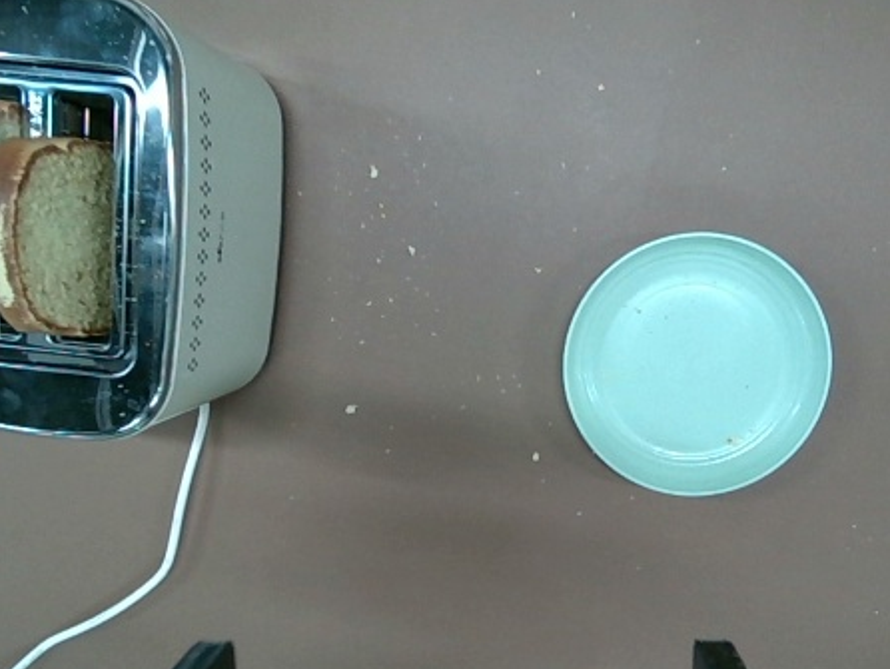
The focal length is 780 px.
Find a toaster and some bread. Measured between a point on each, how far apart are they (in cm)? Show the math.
Toaster: pixel (94, 66), depth ≈ 40.7 cm
Bread: pixel (50, 186), depth ≈ 39.5 cm
Offset in the image plane ≈ 6.8 cm
Depth offset = 40.7 - 39.5 = 1.2 cm
Straight-line distance = √(offset in the image plane² + depth offset²) = √(6.8² + 1.2²) = 6.9 cm
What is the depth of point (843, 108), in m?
0.56
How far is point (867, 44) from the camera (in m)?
0.56
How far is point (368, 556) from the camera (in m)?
0.63
